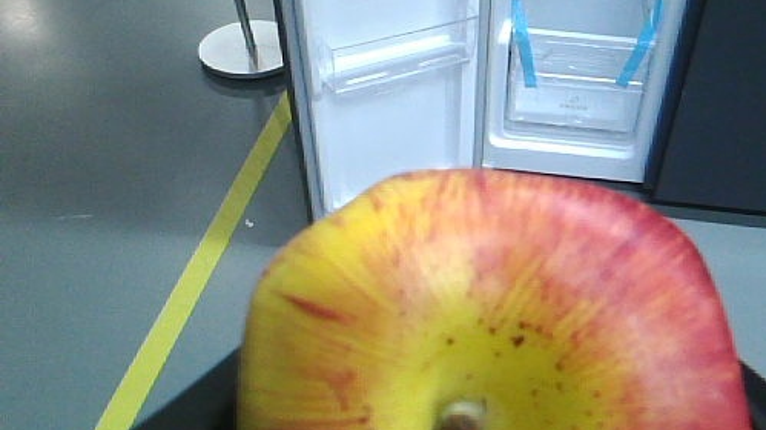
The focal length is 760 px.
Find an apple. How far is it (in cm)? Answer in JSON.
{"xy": [491, 392], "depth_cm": 9.3}
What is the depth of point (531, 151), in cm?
169.2
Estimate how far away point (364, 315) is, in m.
0.090
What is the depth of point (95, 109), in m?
1.883
